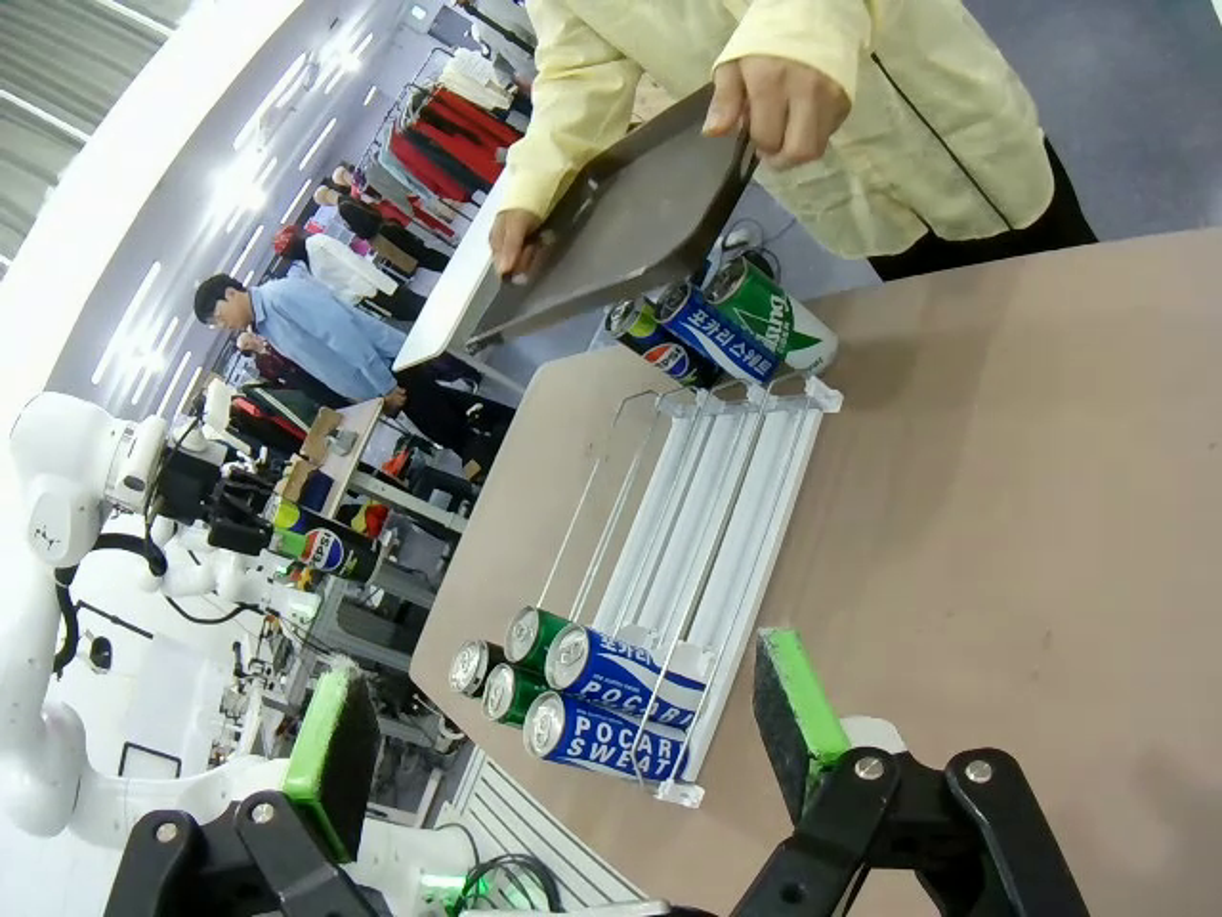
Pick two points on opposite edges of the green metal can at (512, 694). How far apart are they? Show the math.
True size ~ 4.7 cm
Opposite edges: (499, 721), (524, 671)
Size in the image = sqrt((524 - 499)**2 + (721 - 671)**2) = 56 px
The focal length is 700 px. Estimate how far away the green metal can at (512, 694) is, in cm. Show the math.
Distance = focal length * true size / size in the image = 700 * 4.7 / 56 = 58.8 cm
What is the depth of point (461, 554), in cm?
113.8
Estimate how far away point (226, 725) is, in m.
2.265
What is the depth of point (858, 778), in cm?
9.1
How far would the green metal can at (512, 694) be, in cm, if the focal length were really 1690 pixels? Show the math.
Distance = focal length * true size / size in the image = 1690 * 4.7 / 56 = 141.8 cm
